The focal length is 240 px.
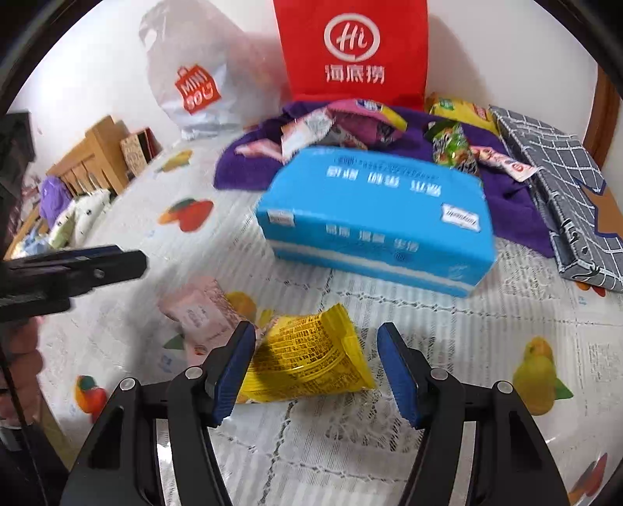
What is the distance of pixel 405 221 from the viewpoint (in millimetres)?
129

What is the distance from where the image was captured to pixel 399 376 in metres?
0.082

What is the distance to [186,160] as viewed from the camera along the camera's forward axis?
0.338m

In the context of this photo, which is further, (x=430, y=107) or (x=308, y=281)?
(x=430, y=107)

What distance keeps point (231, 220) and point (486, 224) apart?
222mm

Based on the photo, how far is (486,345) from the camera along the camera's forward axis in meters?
0.131

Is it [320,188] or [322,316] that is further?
[320,188]

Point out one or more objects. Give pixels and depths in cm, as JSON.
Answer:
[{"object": "blue tissue pack", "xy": [374, 218], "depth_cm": 13.2}, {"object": "yellow packet", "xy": [312, 354], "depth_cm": 9.7}]

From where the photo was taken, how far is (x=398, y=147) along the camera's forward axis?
0.910 ft

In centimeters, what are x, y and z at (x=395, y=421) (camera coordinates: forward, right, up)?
(11.2, 4.6, -9.1)

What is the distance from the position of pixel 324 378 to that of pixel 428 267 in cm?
9.0

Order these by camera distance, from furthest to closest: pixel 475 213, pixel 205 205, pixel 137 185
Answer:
pixel 137 185 > pixel 205 205 > pixel 475 213

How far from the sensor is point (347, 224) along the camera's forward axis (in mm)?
135

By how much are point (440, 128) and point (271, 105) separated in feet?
0.986

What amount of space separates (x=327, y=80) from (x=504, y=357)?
0.423 m

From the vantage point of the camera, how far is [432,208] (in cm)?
13.0

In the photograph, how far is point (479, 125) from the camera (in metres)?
0.274

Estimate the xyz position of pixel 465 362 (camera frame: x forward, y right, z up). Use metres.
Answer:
(0.128, 0.100, -0.065)
